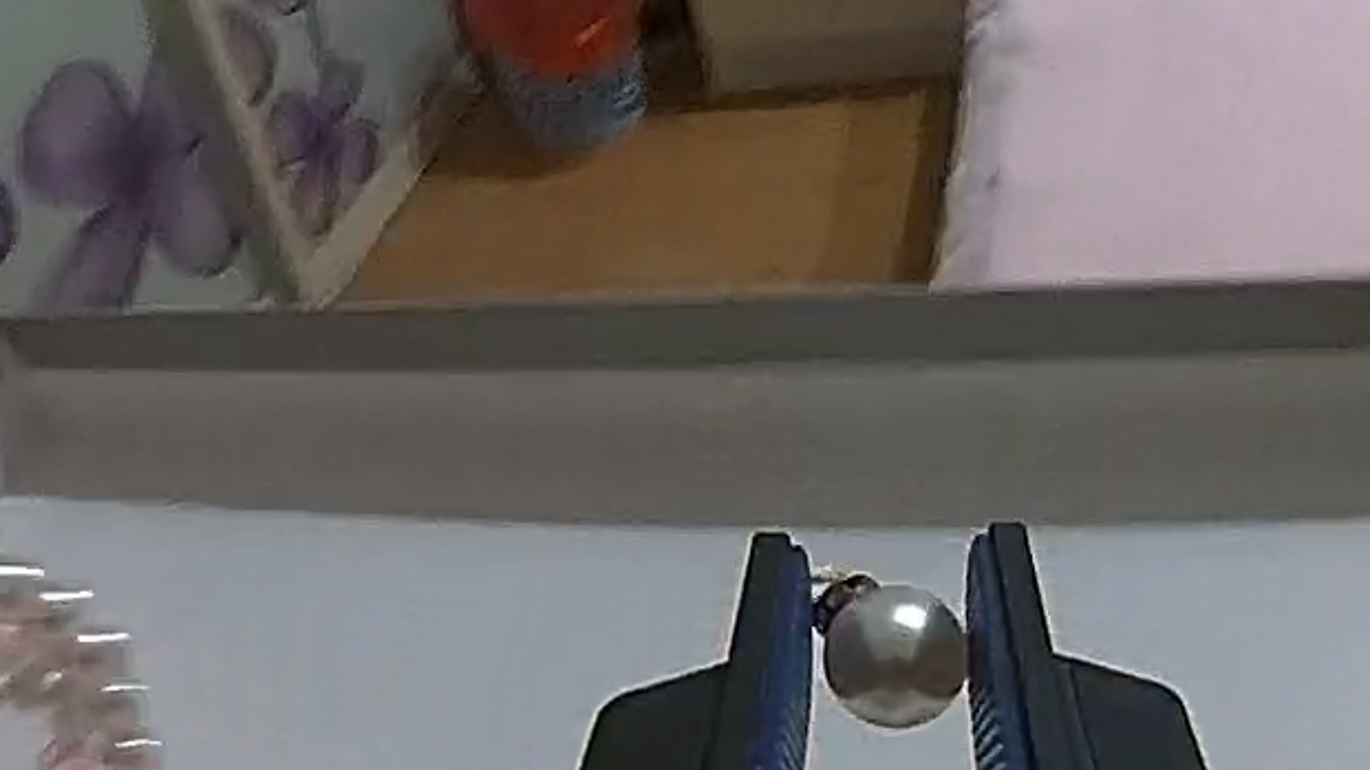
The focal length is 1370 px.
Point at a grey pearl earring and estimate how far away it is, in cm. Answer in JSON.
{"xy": [896, 656], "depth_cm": 12.4}
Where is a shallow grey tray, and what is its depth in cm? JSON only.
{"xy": [760, 321], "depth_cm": 24.0}
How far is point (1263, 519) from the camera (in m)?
0.220
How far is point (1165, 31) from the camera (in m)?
1.050
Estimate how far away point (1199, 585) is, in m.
0.211
